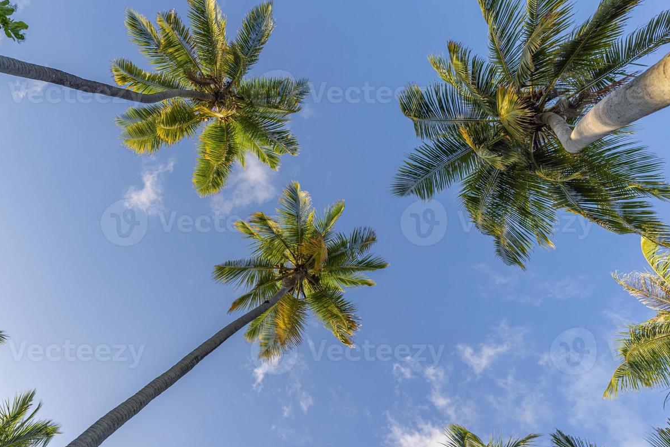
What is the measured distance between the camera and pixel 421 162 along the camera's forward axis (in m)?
10.8

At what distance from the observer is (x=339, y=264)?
13561 mm

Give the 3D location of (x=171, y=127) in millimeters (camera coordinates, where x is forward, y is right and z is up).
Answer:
(12049, -5877, 3413)

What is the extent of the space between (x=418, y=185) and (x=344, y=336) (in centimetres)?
619

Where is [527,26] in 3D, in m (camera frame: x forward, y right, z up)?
(8.53, 4.41, 4.53)

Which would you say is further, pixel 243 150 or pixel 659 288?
pixel 243 150

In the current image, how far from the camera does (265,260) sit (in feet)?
43.7

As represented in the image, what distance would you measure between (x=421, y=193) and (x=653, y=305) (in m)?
6.76

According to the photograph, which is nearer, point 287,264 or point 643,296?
point 643,296

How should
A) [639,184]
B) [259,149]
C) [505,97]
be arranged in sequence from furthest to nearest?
1. [259,149]
2. [639,184]
3. [505,97]

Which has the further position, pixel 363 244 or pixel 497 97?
pixel 363 244

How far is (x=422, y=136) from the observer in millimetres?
9925

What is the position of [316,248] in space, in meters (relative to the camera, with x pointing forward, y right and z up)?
(11.95, -0.69, -0.91)

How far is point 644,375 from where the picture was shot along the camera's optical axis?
948 centimetres

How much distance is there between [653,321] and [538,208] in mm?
4095

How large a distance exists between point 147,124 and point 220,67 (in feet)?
11.1

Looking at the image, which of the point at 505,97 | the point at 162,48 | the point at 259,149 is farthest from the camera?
the point at 259,149

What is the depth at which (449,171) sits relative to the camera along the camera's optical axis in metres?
11.1

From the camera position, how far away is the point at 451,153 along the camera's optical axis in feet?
35.3

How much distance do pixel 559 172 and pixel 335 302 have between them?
25.9ft

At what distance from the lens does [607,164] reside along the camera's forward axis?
940 centimetres

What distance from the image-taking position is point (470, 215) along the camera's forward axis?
36.7ft

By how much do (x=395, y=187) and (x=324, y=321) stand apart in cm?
578
